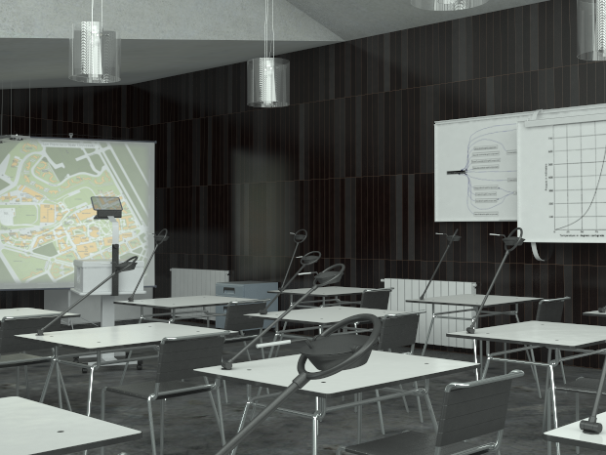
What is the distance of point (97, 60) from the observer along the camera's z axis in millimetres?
5879

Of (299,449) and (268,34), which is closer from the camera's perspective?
(299,449)

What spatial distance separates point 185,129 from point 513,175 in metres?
4.90

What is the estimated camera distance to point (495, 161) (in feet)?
26.4

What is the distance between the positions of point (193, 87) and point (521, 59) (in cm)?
475

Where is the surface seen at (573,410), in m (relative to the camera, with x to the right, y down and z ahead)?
(1.78, 1.20, 5.72)

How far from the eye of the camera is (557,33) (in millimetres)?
7698

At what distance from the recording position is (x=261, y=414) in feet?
4.15

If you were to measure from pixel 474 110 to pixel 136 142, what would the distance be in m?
4.36

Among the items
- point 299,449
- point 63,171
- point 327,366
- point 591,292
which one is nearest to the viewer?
point 327,366

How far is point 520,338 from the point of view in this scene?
4.24 metres

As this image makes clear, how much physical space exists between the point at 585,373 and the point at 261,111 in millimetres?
4944

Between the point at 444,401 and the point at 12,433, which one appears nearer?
the point at 12,433

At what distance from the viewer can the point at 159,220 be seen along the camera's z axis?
38.2 ft

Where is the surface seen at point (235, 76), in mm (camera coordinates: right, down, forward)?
(-831, -1862, 10642)

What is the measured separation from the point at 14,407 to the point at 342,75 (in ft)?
24.0

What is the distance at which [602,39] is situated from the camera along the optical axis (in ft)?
16.7

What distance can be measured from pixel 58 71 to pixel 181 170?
2388mm

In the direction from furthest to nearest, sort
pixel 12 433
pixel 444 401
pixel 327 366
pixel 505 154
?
pixel 505 154 > pixel 444 401 > pixel 12 433 > pixel 327 366

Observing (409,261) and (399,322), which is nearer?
(399,322)

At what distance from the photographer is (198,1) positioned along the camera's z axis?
7.95 meters

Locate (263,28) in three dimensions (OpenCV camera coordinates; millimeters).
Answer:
(-387, -1969, 8533)

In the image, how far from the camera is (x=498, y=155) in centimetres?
803
